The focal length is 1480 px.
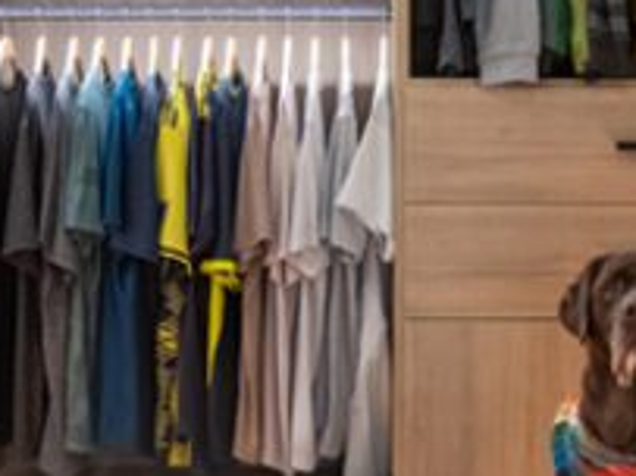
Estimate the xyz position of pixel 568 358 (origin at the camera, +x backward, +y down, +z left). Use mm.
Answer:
(-3086, 251, -522)

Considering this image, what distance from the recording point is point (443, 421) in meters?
3.11

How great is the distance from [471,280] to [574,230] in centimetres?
24

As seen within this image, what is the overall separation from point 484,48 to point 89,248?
38.0 inches

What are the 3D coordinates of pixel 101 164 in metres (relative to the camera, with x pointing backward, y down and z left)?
(-3.22, -0.16, 0.47)

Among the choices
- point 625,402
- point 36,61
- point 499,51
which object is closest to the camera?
point 625,402

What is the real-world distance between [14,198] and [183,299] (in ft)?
1.41

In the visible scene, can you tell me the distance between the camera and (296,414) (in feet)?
10.7

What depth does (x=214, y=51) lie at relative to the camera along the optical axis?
3.65 metres

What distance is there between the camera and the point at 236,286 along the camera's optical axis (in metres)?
3.28

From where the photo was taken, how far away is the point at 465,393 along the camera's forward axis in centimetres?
310

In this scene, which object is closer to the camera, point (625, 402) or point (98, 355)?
point (625, 402)

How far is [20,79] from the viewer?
3.38m

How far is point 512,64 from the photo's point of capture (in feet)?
9.97

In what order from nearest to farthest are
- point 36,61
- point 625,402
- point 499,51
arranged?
point 625,402
point 499,51
point 36,61

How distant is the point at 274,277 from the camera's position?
3.27 m

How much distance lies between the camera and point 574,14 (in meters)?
3.09

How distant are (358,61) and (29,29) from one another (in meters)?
0.82

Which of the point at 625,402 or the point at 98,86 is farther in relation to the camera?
the point at 98,86

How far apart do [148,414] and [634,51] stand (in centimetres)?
134

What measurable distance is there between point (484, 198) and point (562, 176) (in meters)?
0.17

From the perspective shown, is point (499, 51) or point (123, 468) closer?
point (499, 51)

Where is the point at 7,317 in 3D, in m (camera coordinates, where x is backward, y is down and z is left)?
(-3.39, 0.18, 0.71)
